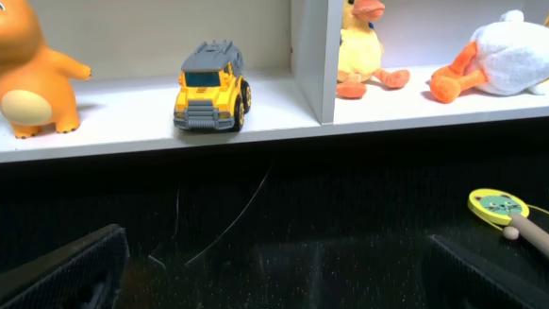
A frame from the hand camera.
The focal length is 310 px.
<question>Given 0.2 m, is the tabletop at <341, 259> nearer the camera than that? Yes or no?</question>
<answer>No.</answer>
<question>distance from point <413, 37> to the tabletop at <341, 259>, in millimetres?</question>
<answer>The straight-line distance between point <413, 37> and the tabletop at <341, 259> is 327 mm.</answer>
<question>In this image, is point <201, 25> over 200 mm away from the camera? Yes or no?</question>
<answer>Yes.</answer>
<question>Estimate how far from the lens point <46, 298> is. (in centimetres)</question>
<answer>The range from the camera to point <46, 298> is 6.4 cm.</answer>
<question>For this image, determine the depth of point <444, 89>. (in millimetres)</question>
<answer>From the viewpoint of this photo, point <444, 89> is 331 mm away.</answer>
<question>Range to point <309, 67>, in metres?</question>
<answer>The estimated depth of point <309, 67> from the camera is 0.326 m.</answer>
